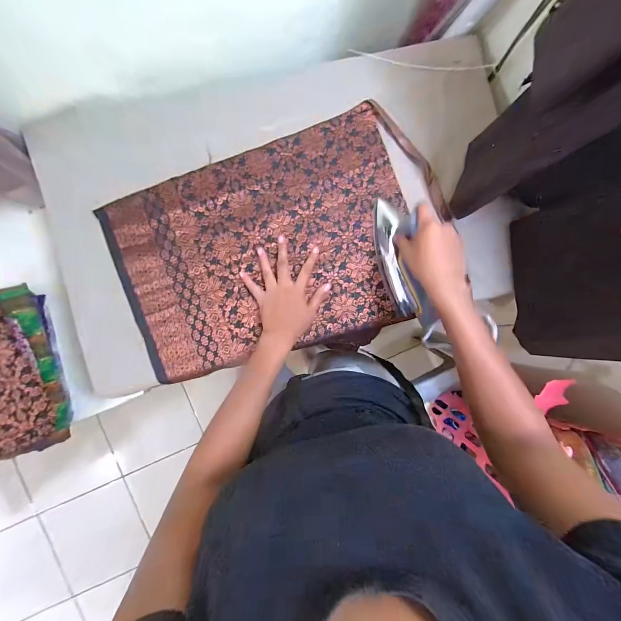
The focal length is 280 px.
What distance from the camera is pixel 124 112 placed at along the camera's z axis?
21.19 inches

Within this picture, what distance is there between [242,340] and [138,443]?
1641 millimetres

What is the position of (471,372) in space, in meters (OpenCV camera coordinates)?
(0.195, 0.075, 0.335)

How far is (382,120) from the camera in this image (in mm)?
481

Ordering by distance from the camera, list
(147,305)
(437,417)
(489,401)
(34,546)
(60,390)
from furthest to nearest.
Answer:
(34,546) → (437,417) → (60,390) → (147,305) → (489,401)

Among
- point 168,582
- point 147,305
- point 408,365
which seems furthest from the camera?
point 408,365

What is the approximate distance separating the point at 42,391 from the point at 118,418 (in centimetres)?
125.9

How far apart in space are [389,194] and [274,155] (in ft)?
0.70

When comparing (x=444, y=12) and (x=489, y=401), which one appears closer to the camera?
(x=489, y=401)

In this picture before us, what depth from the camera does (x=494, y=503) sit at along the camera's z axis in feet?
0.63

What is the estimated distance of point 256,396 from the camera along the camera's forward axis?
1.246 ft

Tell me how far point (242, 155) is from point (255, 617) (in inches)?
21.96

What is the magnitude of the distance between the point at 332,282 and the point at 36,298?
593 mm

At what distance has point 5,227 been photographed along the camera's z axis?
69.9 cm

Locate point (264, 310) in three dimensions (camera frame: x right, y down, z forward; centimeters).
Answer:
(-7.3, 0.0, 43.7)

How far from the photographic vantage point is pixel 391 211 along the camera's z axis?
478 millimetres

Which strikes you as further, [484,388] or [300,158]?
[300,158]

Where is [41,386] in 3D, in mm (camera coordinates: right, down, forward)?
(-478, 135, 492)

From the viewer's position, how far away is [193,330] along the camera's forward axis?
1.529 feet

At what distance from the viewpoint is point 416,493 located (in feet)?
0.68

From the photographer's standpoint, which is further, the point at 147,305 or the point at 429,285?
the point at 147,305

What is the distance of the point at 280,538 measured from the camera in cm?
19.8

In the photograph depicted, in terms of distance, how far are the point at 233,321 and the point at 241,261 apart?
10.3 centimetres
